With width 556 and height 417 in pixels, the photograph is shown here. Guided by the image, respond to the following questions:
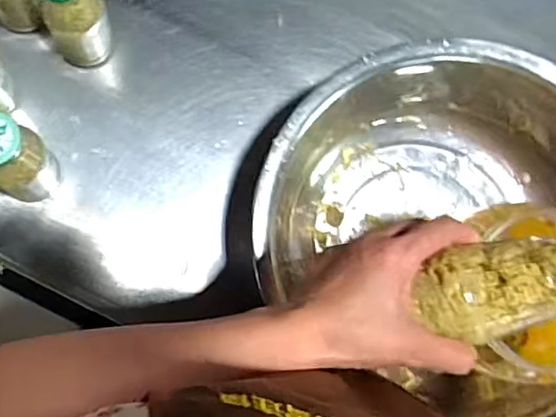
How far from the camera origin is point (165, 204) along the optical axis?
0.687m

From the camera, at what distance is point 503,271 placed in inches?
14.83

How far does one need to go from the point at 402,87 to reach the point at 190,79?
0.793 feet

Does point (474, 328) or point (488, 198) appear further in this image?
point (488, 198)

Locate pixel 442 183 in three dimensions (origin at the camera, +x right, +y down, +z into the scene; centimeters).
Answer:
(19.1, -3.1, 74.2)

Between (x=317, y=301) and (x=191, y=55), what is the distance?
1.412 ft

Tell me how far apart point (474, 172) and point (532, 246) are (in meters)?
0.369

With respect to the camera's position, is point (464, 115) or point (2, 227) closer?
point (2, 227)

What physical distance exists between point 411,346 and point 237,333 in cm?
10.1

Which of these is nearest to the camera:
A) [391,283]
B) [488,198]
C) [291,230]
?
[391,283]

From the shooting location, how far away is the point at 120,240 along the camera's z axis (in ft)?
2.206

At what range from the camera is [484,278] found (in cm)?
37.6

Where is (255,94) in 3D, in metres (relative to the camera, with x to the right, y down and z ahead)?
(-0.030, -0.137, 0.701)

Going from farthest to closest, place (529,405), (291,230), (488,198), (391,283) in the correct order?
(488,198), (291,230), (529,405), (391,283)

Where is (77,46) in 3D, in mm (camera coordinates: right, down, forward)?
(-218, -176, 605)

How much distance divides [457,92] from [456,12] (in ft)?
0.651

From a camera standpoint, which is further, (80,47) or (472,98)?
(472,98)

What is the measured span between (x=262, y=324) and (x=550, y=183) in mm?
471

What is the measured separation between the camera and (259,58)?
703mm

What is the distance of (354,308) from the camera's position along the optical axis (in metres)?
0.354

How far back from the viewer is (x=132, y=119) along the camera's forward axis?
688 millimetres

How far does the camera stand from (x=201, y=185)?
0.691m

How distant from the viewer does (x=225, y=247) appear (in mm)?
688
